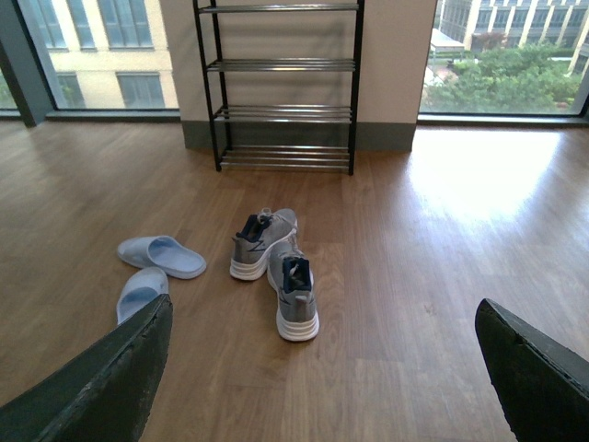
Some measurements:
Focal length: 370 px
what is distance of the point at (x=133, y=413) to the camera
No need to be exact. Say it as you would aloud.
Answer:
Eight centimetres.
what's the gap in depth from the point at (x=121, y=364) to the point at (x=356, y=67)
No need to be exact. Say it as you would aloud.
Answer:
One hundred twenty centimetres.
Can you estimate how far the point at (x=327, y=199) is from the point at (x=133, y=413)? No need to be exact. Say it as you would aloud.
Answer:
One hundred sixteen centimetres.
What's the camera depth reading for the point at (x=543, y=55)? No need to be exact. Say it as you would aloud.
Answer:
One hundred sixty-eight centimetres.
depth from camera for the point at (x=337, y=141)
No need to be exact. Say it as you would aloud.
Answer:
One hundred fifty-three centimetres.
Tell me which of the point at (x=489, y=231) and the point at (x=327, y=199) is more distant from the lens.
Answer:
The point at (x=327, y=199).
